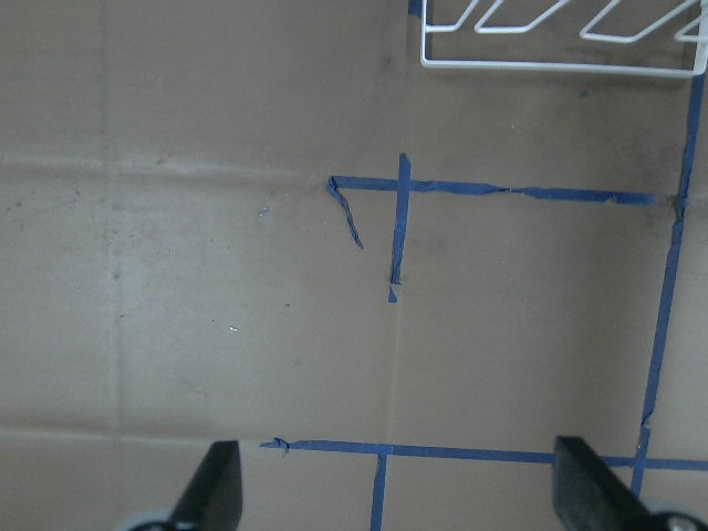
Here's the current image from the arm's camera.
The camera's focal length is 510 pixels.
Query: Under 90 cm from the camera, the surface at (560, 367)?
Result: yes
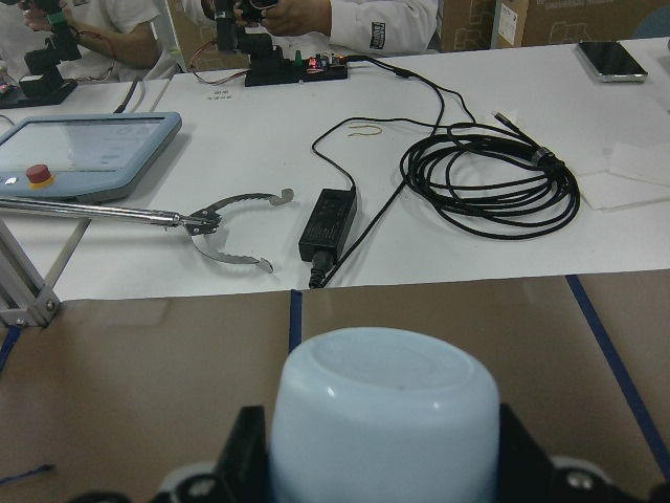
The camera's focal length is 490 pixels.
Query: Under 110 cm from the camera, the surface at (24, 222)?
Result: yes
